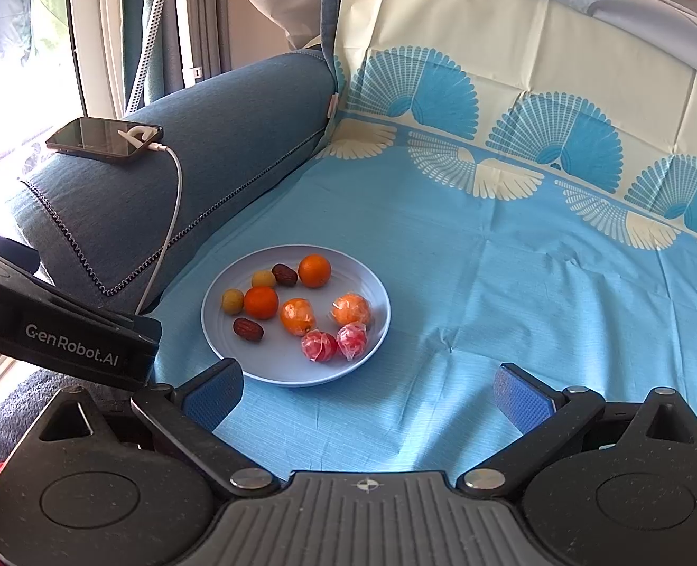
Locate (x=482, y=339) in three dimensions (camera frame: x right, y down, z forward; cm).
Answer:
(14.9, 6.4, 42.1)

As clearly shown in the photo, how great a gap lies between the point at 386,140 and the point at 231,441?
24.78 inches

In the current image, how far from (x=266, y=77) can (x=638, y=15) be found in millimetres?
690

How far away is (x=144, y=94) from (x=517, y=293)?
3.106 ft

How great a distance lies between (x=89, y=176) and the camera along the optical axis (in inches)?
14.10

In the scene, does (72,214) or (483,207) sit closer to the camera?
(72,214)

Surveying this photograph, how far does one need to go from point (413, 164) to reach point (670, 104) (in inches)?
21.11

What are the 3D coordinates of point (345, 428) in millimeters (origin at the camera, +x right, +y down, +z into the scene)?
(-4, 132, 343)

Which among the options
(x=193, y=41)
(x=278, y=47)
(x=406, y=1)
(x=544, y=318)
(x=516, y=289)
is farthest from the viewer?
(x=278, y=47)

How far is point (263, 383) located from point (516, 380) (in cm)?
29.7

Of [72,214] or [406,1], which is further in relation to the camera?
[406,1]

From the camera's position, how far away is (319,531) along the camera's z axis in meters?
0.047

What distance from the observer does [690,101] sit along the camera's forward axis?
477 millimetres

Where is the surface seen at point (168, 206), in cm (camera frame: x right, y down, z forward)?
(-21.4, -8.8, 42.8)

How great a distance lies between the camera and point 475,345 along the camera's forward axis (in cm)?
41.4

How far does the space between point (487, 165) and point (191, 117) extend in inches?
20.74

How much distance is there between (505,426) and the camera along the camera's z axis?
34.0 cm

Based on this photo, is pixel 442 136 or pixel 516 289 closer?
pixel 516 289

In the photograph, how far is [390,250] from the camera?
1.734 ft

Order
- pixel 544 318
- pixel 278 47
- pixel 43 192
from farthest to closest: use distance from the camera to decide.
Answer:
pixel 278 47, pixel 544 318, pixel 43 192

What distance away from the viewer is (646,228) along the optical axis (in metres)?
0.586

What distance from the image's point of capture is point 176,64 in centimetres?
87.8

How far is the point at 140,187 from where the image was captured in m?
0.391
